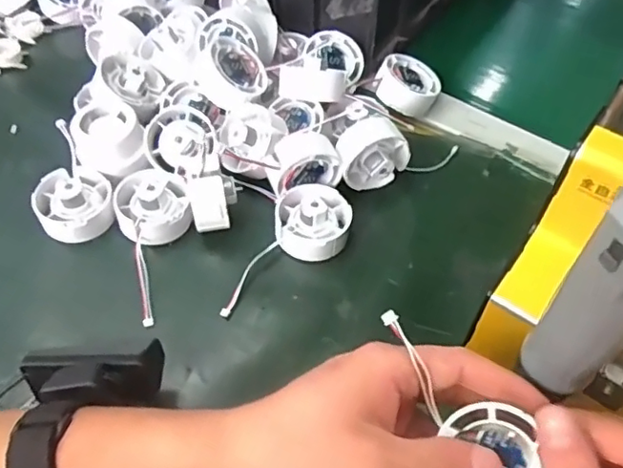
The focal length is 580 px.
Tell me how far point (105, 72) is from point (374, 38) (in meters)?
0.227

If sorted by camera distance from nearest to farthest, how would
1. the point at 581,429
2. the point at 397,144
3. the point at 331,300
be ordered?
the point at 581,429 < the point at 331,300 < the point at 397,144

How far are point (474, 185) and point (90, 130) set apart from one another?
0.306m

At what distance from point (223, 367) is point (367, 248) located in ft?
0.432

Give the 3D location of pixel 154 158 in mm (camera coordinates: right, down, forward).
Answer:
(-123, -59, 452)

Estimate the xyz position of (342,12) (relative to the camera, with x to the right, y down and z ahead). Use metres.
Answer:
(0.028, -0.194, 0.506)

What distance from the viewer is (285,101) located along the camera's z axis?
0.470 meters

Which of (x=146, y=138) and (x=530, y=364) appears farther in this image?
(x=146, y=138)

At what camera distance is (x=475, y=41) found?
828 mm

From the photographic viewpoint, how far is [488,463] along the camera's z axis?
247 millimetres

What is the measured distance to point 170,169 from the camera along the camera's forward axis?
45.9 cm

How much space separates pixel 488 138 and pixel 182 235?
0.871ft

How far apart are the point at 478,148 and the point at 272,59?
0.193m

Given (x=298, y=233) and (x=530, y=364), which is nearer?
(x=530, y=364)

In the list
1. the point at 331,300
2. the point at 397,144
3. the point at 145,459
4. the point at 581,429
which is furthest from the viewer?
the point at 397,144

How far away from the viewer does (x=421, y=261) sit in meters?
0.415

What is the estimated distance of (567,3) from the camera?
0.875 m

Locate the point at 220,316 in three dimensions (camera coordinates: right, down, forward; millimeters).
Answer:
(-61, 56, 390)

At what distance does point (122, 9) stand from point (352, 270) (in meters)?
0.342

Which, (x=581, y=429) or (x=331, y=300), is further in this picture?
(x=331, y=300)

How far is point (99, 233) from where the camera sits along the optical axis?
0.426 meters

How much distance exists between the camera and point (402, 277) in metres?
0.400

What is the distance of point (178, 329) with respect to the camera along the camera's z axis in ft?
1.272
